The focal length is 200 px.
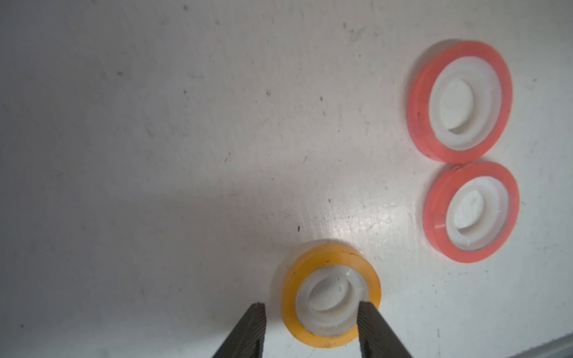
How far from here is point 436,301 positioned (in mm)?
122

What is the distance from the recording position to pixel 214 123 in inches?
3.75

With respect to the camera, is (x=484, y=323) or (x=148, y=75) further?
(x=484, y=323)

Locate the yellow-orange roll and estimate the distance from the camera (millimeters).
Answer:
(331,294), 111 millimeters

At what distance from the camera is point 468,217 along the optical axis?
0.11 metres

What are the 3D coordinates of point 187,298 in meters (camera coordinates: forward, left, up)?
(0.106, 0.051, -0.058)

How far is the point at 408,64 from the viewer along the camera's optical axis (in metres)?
0.10

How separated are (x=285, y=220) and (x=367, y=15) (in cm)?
9.9

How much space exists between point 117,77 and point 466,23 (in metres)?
0.16

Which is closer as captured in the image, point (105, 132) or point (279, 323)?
point (105, 132)

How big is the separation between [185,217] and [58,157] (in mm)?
55

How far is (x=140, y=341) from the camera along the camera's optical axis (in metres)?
0.10

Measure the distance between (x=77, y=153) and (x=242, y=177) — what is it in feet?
0.23

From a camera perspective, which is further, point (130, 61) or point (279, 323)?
point (279, 323)

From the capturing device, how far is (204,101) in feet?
0.31

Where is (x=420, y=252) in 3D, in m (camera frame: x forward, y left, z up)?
(0.116, -0.080, -0.041)

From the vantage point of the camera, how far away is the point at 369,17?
3.77 inches

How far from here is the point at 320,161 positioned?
0.10 metres
